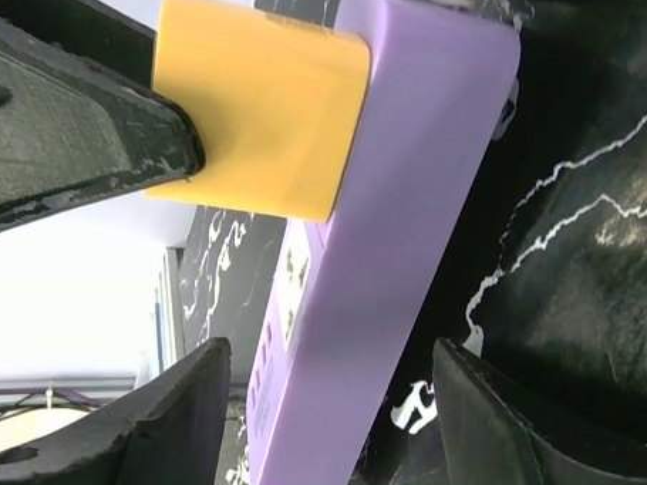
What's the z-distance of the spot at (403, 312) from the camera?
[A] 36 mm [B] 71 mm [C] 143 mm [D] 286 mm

C

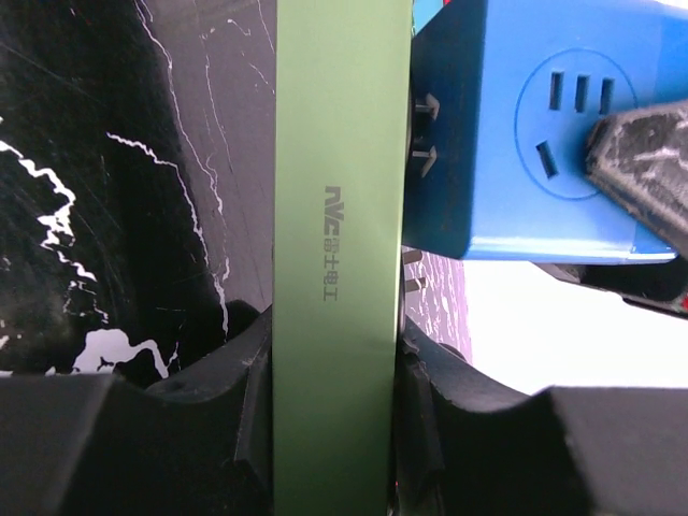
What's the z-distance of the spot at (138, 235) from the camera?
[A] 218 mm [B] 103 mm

B

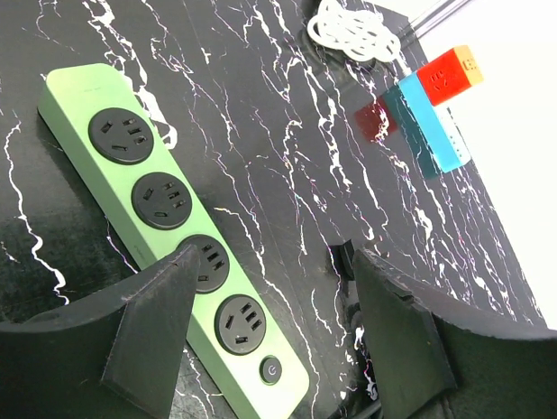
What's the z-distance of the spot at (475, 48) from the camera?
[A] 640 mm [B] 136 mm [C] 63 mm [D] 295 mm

A

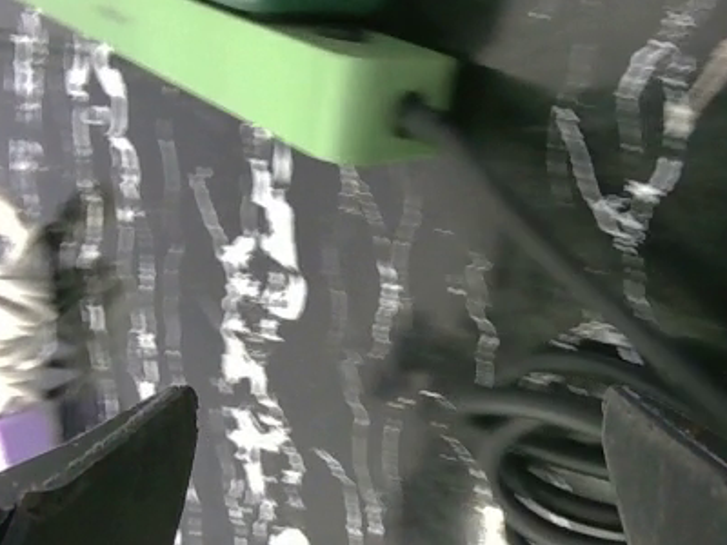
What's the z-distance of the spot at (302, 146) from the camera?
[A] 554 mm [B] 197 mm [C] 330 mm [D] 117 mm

B

